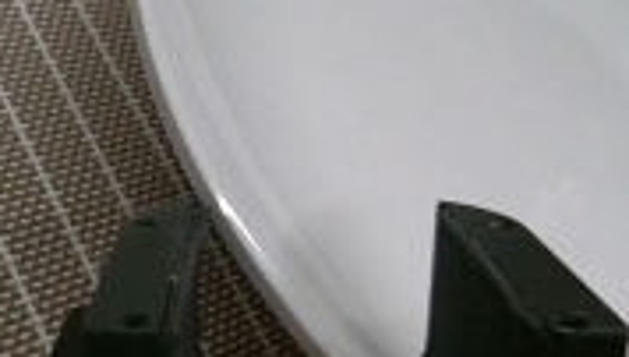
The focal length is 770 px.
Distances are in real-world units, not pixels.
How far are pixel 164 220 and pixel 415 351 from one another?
1.87 inches

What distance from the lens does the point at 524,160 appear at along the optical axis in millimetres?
188

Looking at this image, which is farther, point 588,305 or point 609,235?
point 609,235

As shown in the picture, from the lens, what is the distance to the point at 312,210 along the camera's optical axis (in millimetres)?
126

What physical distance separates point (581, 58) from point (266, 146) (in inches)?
5.05

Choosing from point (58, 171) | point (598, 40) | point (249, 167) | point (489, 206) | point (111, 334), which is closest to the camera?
point (111, 334)

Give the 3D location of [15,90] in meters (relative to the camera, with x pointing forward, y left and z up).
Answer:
(0.148, 0.059, 0.017)

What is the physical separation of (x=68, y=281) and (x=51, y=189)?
0.019 m

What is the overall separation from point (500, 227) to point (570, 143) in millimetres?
117

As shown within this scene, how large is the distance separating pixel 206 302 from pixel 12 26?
0.070 metres

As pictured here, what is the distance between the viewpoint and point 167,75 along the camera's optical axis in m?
0.108

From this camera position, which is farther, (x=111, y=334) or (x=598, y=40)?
(x=598, y=40)

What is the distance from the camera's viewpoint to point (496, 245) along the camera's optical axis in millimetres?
88

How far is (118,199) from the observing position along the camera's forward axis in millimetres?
146

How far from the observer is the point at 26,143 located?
143 millimetres

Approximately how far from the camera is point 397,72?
17.8cm

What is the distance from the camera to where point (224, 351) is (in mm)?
140

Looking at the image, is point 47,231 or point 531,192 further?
point 531,192

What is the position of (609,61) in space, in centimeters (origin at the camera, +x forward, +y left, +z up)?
(22.8, -8.3, 3.3)

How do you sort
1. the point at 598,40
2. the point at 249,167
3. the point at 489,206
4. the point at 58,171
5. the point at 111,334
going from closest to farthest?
the point at 111,334, the point at 249,167, the point at 58,171, the point at 489,206, the point at 598,40

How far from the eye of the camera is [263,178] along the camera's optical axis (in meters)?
0.119

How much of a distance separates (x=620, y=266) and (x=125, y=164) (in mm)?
115

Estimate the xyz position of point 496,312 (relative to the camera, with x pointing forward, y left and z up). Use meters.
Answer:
(0.080, -0.018, -0.014)
